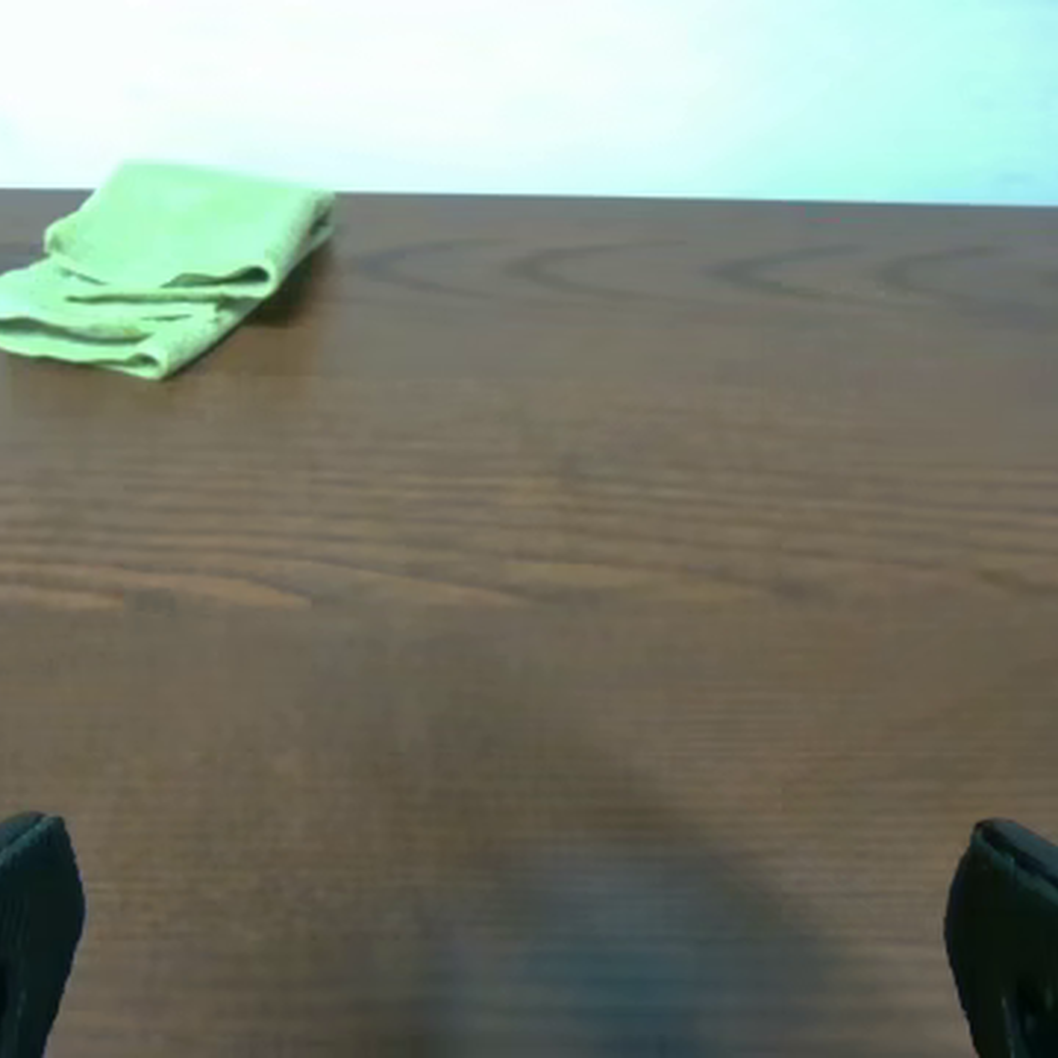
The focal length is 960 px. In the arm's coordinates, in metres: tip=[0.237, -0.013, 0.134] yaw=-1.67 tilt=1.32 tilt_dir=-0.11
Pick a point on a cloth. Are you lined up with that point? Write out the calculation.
Cloth: at (183, 245)
Going straight down, the gripper lands: below the image
Offset right in the image: about -0.149 m
Offset up in the image: about 0.381 m
Image right, in the arm's axes = (cos(yaw), sin(yaw)) = (cos(-1.67), sin(-1.67)) = (-0.099, -0.995)
Image up, in the arm's axes = (-sin(yaw), cos(yaw)) = (0.995, -0.099)
Move = offset right * image right + offset up * image up = -0.149 * (-0.099, -0.995) + 0.381 * (0.995, -0.099) = (0.394, 0.111) m
Goal = tip + move = (0.237, -0.013) + (0.394, 0.111) = (0.631, 0.098) m
Distance to move = sqrt(0.394^2 + 0.111^2) = 0.409 m
Lined up (within 0.02 m)? 0.409 >= 0.02, so no
